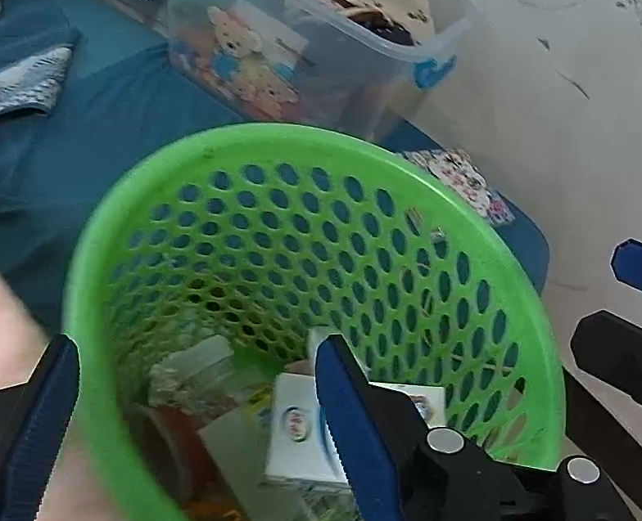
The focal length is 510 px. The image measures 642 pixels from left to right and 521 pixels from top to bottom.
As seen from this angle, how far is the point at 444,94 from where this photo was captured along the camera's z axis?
0.847m

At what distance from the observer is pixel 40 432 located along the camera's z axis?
0.263 ft

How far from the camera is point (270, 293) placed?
1.327 ft

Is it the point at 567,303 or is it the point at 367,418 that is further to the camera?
the point at 567,303

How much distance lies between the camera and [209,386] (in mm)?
400

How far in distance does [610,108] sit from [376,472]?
80.8cm

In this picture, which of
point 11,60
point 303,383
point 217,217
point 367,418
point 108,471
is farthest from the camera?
point 11,60

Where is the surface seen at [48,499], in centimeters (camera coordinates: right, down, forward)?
(-9.0, 8.8, 14.6)

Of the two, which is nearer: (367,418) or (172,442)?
(367,418)

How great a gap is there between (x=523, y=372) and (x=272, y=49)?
1.748ft

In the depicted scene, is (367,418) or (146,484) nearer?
(367,418)

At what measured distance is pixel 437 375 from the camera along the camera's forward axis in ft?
1.155

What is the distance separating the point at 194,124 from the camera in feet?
2.323

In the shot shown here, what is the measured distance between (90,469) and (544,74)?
814 millimetres

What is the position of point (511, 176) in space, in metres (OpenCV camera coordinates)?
(0.350, -0.141, 0.858)

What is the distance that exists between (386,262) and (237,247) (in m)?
0.107

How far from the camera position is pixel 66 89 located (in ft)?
2.187

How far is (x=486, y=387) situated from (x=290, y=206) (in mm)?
179

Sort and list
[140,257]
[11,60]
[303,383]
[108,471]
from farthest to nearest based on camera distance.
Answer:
[11,60] → [303,383] → [140,257] → [108,471]

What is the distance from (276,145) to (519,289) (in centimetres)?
17.7

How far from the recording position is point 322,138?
1.016ft

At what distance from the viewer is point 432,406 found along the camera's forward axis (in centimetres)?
29.8

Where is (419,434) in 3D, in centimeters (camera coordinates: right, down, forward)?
(2.0, 3.2, 9.0)
